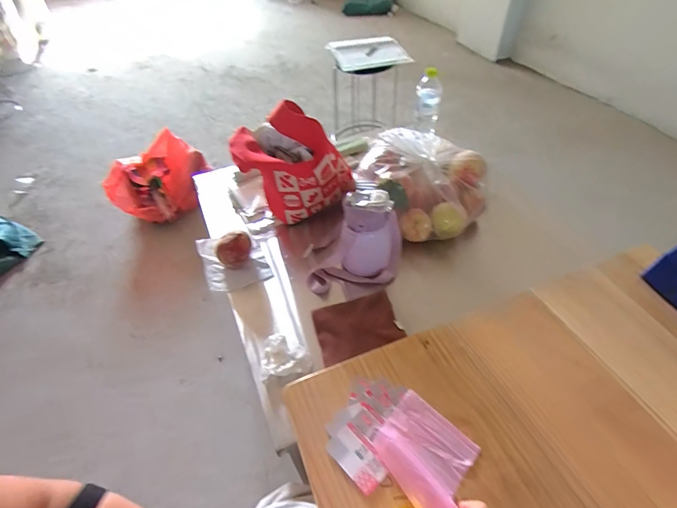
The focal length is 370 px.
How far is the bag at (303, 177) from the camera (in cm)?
84.9
